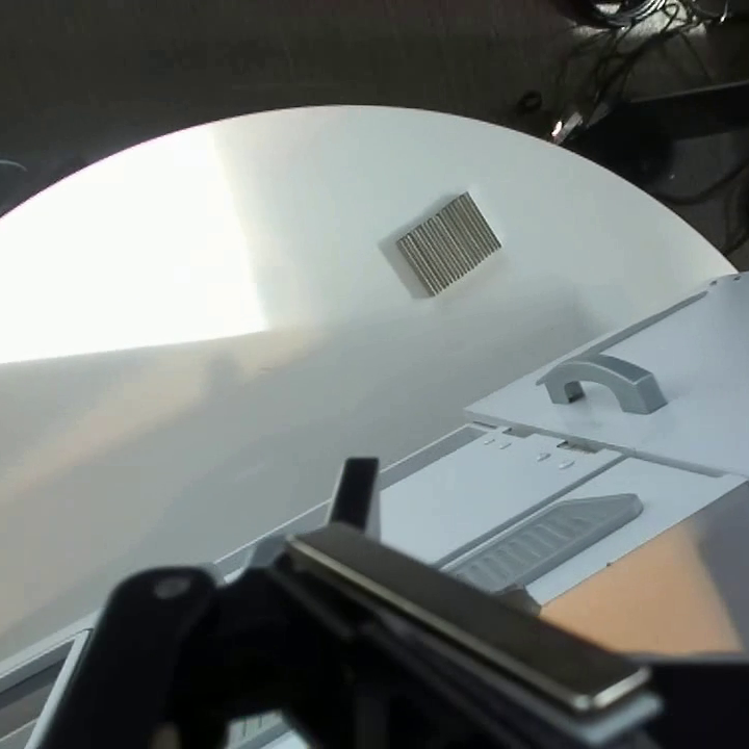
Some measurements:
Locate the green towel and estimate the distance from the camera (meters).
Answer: I don't see any green towel in this image.
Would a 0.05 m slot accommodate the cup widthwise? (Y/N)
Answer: I can't spot any cup.
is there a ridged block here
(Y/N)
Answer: Y
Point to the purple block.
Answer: This image doesn't seem to have a purple block in it.
